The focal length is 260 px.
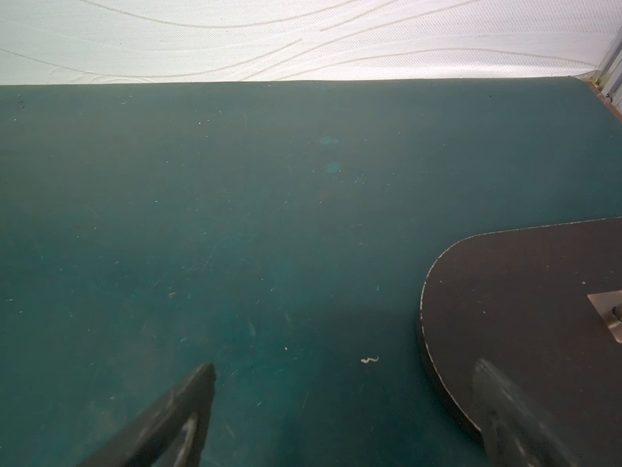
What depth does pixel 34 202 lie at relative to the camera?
0.29m

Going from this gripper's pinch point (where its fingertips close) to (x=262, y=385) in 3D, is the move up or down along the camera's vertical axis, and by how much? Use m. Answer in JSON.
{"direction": "down", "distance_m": 0.034}

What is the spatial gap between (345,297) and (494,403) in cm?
11.1

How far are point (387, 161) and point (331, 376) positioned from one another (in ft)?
0.64

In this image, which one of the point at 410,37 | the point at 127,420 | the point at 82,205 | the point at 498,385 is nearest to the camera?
the point at 498,385

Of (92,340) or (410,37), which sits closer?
(92,340)

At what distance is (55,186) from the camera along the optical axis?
0.30 m

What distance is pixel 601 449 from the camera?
0.10m

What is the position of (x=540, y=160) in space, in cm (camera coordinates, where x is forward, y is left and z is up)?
(23.6, -22.8, 6.7)

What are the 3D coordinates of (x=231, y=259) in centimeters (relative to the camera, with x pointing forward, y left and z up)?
(21.6, 6.2, -1.9)

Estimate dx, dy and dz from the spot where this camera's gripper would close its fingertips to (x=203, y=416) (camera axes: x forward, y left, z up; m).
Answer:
(0.000, 0.047, -0.010)

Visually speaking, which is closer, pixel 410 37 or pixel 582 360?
pixel 582 360

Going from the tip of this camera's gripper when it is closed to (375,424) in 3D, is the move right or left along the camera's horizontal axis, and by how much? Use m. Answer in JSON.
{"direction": "right", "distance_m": 0.025}

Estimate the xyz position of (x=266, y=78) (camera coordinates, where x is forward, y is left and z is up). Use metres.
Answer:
(0.404, 0.065, 0.219)

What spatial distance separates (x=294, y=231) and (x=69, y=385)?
0.17 metres

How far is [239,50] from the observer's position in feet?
1.27

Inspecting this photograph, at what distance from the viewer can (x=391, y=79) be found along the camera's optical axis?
1.208 ft

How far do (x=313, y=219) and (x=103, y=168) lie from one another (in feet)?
0.83

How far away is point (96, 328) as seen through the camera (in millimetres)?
197

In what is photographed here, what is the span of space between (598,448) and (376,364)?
101 millimetres

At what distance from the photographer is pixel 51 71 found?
475 mm

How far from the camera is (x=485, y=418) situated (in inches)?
3.22

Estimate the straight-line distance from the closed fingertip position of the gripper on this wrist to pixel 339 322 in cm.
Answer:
8.0

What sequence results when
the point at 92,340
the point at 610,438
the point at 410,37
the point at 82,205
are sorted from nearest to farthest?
the point at 610,438, the point at 92,340, the point at 82,205, the point at 410,37

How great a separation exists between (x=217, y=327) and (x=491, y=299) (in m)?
0.17

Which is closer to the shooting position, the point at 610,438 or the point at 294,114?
the point at 610,438

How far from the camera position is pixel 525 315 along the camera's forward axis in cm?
13.7
